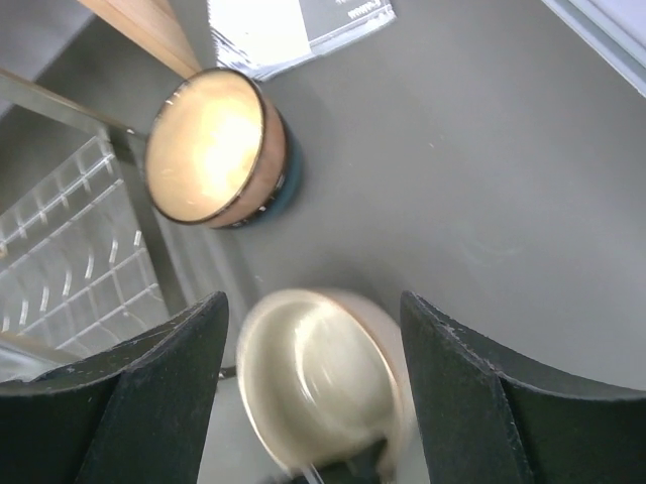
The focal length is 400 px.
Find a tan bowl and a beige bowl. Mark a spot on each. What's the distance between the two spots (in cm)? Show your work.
Tan bowl: at (216, 150), depth ≈ 35.6 cm
Beige bowl: at (324, 375), depth ≈ 33.5 cm
Difference across the image ≈ 21.9 cm
Depth difference = 35.6 − 33.5 = 2.1 cm
Straight-line distance = √(difference across the image² + depth difference²) = √(21.9² + 2.1²) = 22.0 cm
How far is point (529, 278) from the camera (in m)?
0.30
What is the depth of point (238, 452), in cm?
37.7
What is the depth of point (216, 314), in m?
0.13
